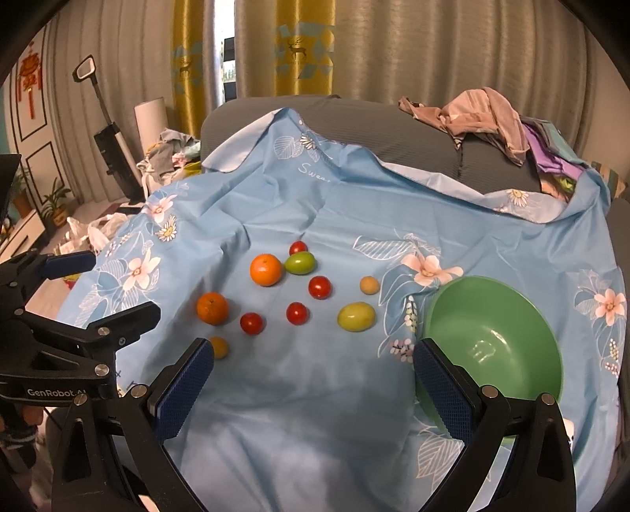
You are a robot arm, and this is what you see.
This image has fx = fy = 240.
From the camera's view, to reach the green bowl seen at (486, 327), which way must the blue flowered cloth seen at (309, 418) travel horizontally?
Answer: right
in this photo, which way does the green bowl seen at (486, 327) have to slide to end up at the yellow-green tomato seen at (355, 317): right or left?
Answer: left
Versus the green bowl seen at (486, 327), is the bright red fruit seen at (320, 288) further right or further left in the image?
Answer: left
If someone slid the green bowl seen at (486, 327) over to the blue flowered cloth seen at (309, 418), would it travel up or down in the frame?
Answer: down
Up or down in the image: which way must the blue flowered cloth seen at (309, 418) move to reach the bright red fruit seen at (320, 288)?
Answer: up
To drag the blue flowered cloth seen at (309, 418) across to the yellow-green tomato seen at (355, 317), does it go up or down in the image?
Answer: up
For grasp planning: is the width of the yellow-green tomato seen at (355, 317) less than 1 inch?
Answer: no
